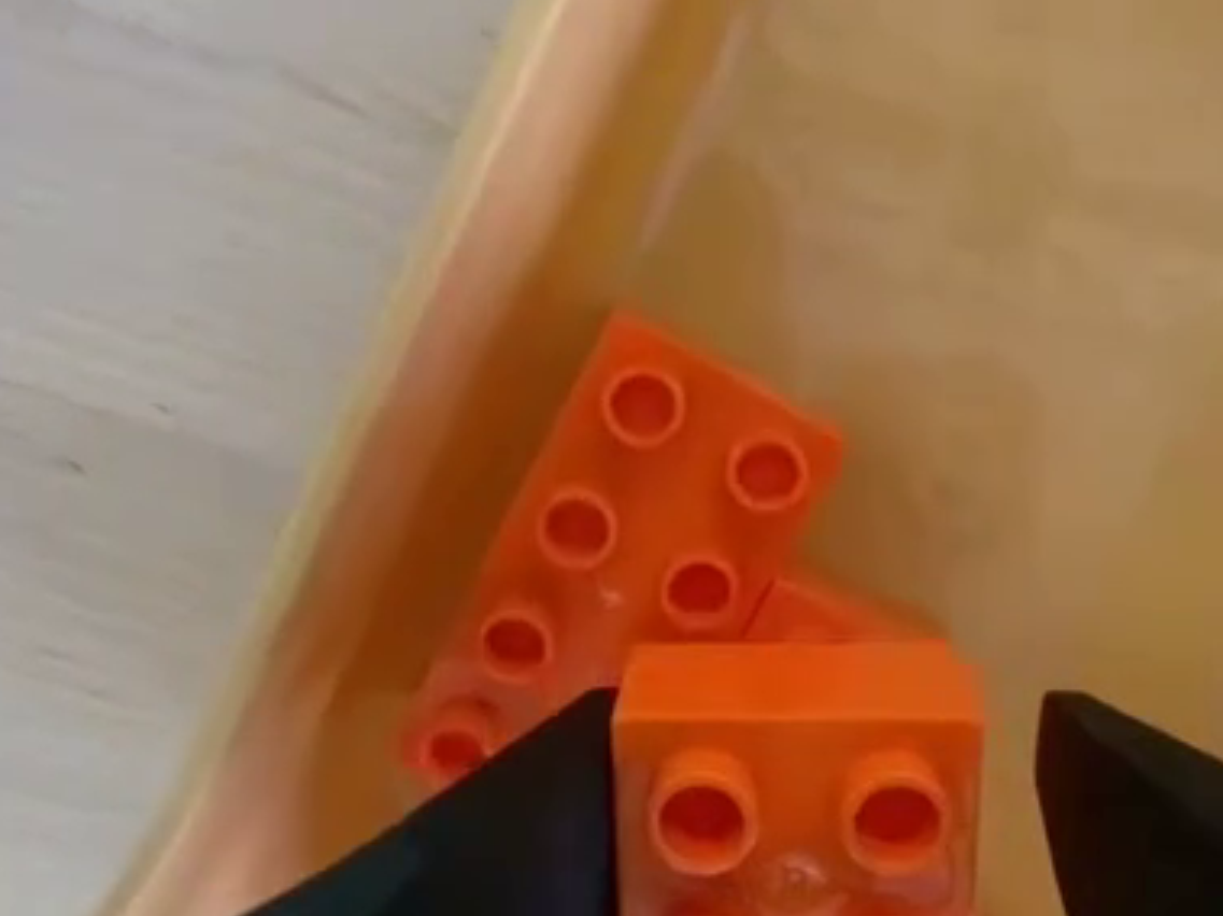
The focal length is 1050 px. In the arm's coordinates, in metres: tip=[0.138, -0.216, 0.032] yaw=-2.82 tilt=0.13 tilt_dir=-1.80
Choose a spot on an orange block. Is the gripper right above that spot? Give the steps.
Orange block: at (792, 746)
Spot straight below the gripper: (835, 748)
Offset right in the image ~ -0.008 m
Offset up in the image ~ 0.009 m
Image right, in the arm's axes = (cos(yaw), sin(yaw)) = (cos(-2.82), sin(-2.82)) = (-0.949, -0.316)
Image up, in the arm's axes = (-sin(yaw), cos(yaw)) = (0.316, -0.949)
Move = offset right * image right + offset up * image up = -0.008 * (-0.949, -0.316) + 0.009 * (0.316, -0.949) = (0.010, -0.006) m
New position = tip + move = (0.138, -0.216) + (0.010, -0.006) = (0.148, -0.222) m
Distance to move = sqrt(0.010**2 + (-0.006)**2) = 0.012 m
Lined up (within 0.02 m)? 0.012 < 0.02, so yes
